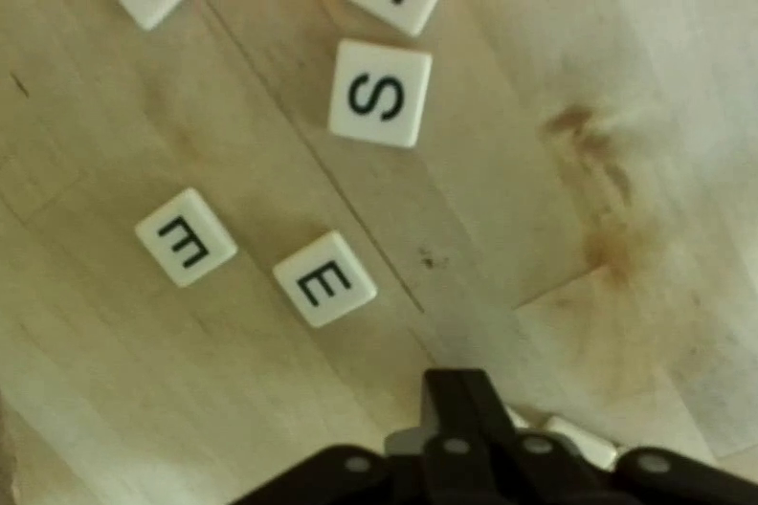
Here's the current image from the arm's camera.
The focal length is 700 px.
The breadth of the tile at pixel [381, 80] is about 1.9 cm.
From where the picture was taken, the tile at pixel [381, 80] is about 14.2 cm away.
